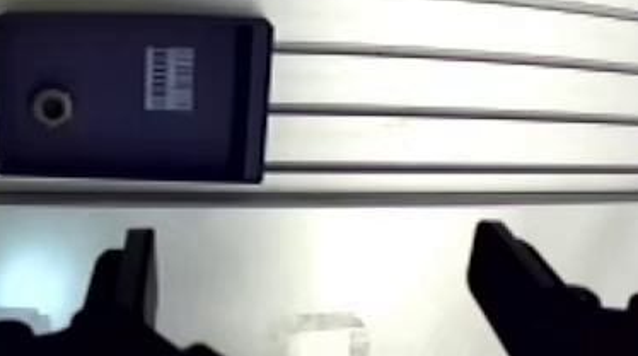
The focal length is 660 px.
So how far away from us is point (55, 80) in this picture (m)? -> Maybe 0.471 metres.
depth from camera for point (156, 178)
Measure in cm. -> Maybe 50.3 centimetres.
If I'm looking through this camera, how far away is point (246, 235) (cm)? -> The camera is 54.8 centimetres from point (246, 235).
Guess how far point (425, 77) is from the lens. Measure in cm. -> Estimated at 53.3 centimetres.
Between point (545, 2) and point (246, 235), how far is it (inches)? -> Around 12.9 inches, point to point.
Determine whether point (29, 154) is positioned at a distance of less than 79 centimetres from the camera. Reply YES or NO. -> YES
